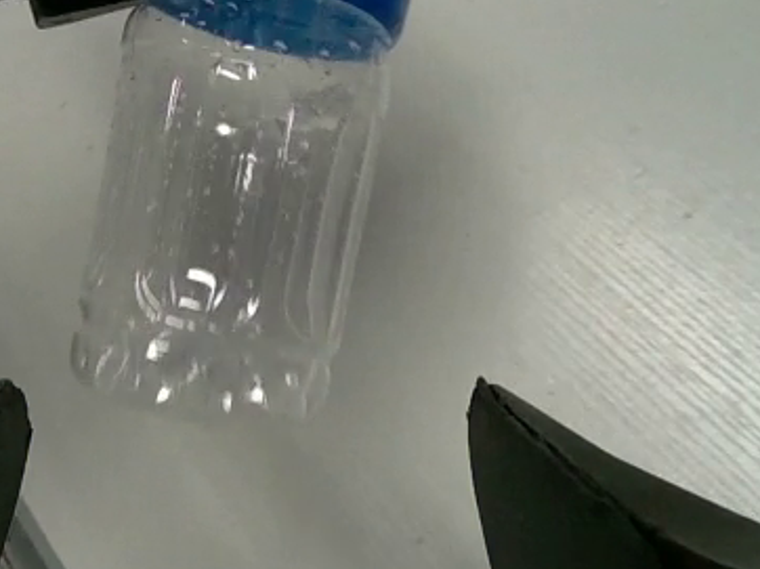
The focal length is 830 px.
Input: From the jaws, how far left or right is the bottle at 261,34 (cm)?
Output: right: 0.1 centimetres
Input: Along the gripper's pointing direction, would the bottle at 261,34 lie beyond a 6 centimetres advance?
A: No
B: Yes
Output: B
